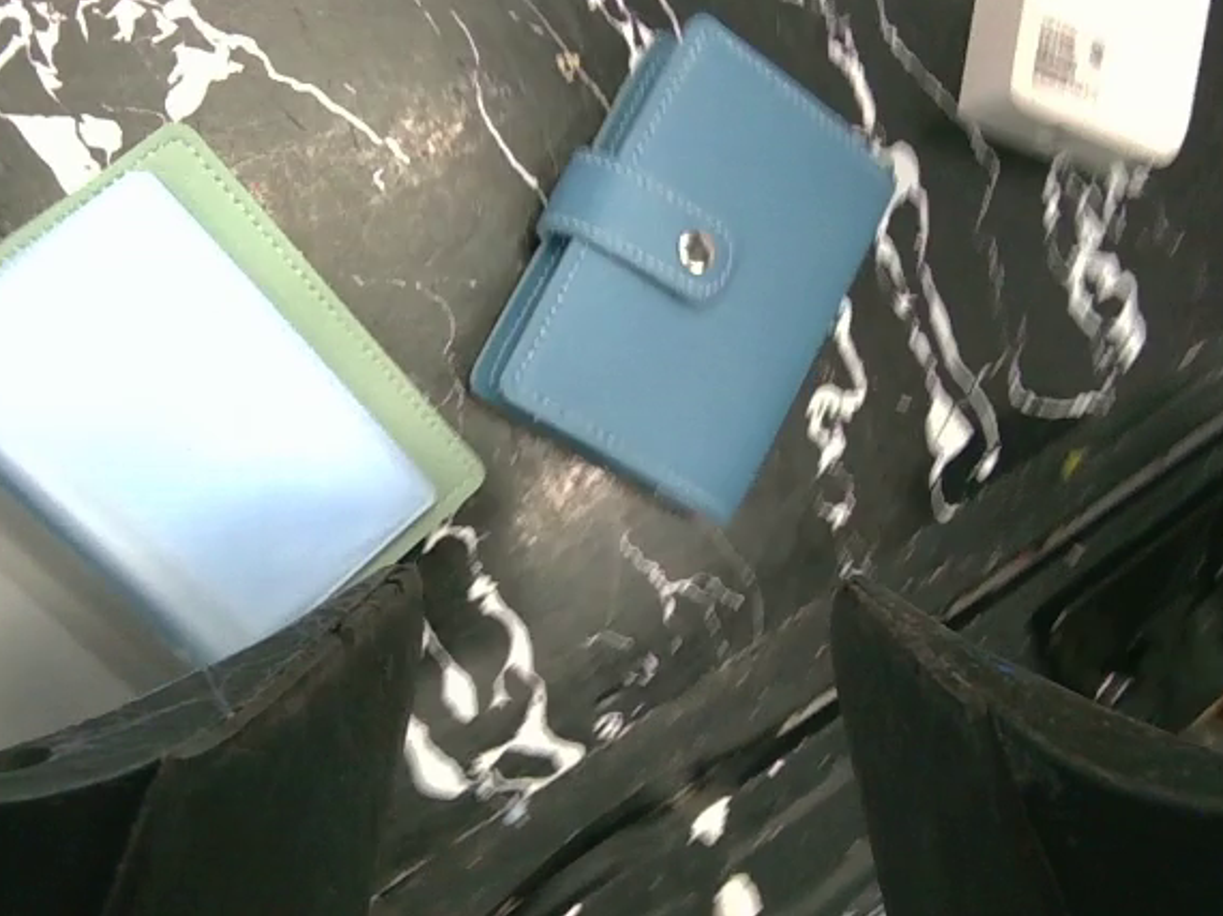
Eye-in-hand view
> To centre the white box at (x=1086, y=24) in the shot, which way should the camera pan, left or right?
right
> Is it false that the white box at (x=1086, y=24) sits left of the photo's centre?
yes
